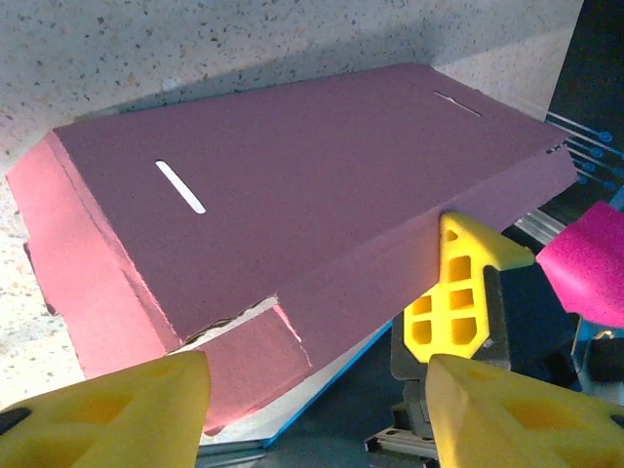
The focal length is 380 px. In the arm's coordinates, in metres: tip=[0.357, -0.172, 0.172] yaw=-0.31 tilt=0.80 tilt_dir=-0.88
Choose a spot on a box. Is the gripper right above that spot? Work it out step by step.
Box: at (292, 175)
Where the gripper would land: (92, 106)
Offset right in the image ~ 0.050 m
Offset up in the image ~ -0.016 m
Image right, in the arm's axes = (cos(yaw), sin(yaw)) = (cos(-0.31), sin(-0.31)) = (0.952, -0.305)
Image up, in the arm's axes = (-sin(yaw), cos(yaw)) = (0.305, 0.952)
Move = offset right * image right + offset up * image up = 0.050 * (0.952, -0.305) + (-0.016) * (0.305, 0.952) = (0.043, -0.030) m
Target = tip + move = (0.357, -0.172) + (0.043, -0.030) = (0.400, -0.202) m
Length of the move = sqrt(0.043**2 + (-0.030)**2) = 0.052 m
Lined up (within 0.02 m)? 0.052 >= 0.02, so no
